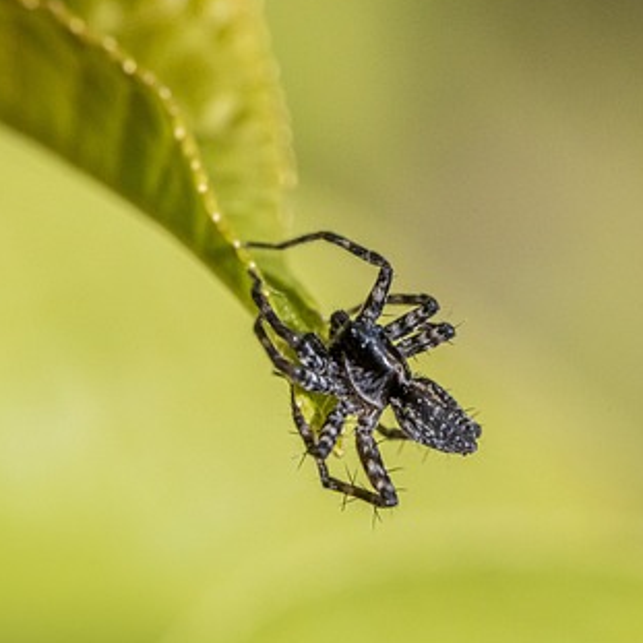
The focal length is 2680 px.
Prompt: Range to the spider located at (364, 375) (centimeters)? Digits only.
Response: 11.3

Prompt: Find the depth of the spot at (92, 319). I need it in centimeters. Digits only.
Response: 10.1

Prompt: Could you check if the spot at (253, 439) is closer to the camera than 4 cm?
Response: No

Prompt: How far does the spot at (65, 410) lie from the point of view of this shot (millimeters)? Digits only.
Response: 99

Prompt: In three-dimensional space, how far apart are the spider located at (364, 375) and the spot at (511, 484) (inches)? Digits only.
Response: 0.3

